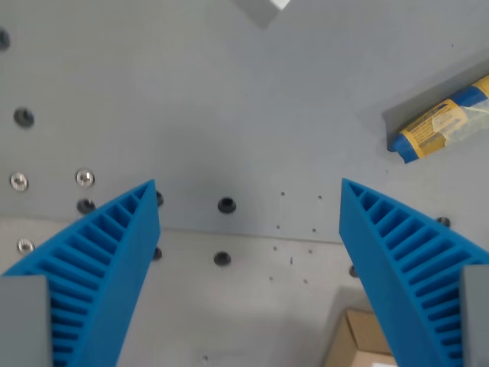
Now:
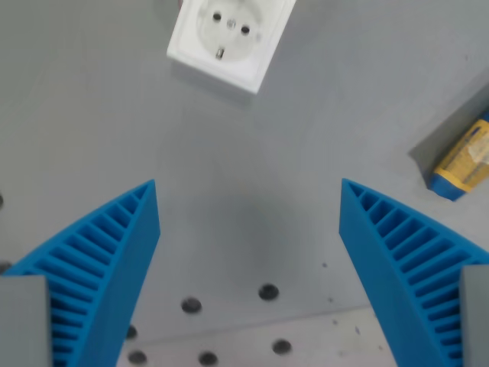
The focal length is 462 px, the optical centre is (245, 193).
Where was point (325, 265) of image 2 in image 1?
[282, 194]
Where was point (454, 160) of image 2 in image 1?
[419, 125]
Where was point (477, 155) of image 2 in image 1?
[438, 126]
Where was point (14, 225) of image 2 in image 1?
[11, 73]
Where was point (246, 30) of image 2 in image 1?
out of view
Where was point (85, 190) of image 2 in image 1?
[90, 59]
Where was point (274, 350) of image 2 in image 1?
[215, 260]
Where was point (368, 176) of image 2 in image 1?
[344, 123]
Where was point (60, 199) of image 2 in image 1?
[63, 60]
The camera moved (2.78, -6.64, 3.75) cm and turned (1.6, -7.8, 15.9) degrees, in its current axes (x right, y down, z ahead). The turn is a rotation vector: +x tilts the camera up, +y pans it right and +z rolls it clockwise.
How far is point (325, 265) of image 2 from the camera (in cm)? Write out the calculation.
Match in image 1: (282, 194)
Lens distortion: small
Without the rotation = (282, 194) rotated by (-1.6, 7.8, -15.9) degrees = (346, 188)
Parallax in y = 188 − 265 = -77 px
Pixels from centre = 188 − 193 = -5 px
Depth = (focal length × move down − pixels from centre × move ahead) / parallax = (462 × (-6.64) − (-5) × 3.75) / (-77) = (-3067.68 − (-18.75)) / (-77) = -3048.93 / (-77) = 39.6 cm
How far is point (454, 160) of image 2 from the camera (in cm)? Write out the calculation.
Match in image 1: (419, 125)
Lens distortion: small
Without the rotation = (419, 125) rotated by (-1.6, 7.8, -15.9) degrees = (468, 78)
Parallax in y = 78 − 160 = -82 px
Pixels from centre = 78 − 193 = -115 px
Depth = (focal length × move down − pixels from centre × move ahead) / parallax = (462 × (-6.64) − (-115) × 3.75) / (-82) = (-3067.68 − (-431.25)) / (-82) = -2636.43 / (-82) = 32.2 cm
